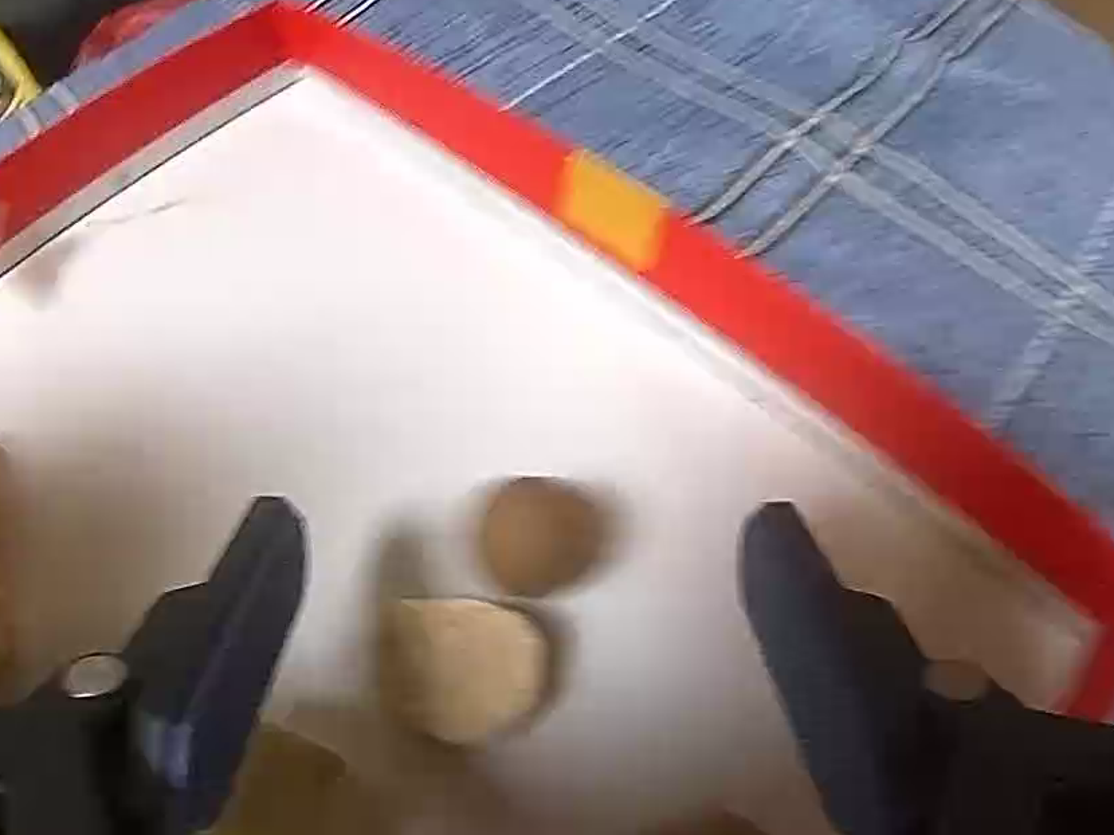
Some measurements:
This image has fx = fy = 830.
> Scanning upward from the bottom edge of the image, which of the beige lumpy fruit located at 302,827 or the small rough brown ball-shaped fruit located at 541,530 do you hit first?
The beige lumpy fruit
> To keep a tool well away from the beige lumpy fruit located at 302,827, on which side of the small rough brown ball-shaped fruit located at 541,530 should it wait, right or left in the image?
Right
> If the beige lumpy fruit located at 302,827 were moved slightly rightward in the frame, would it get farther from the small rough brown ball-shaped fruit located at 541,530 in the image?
No
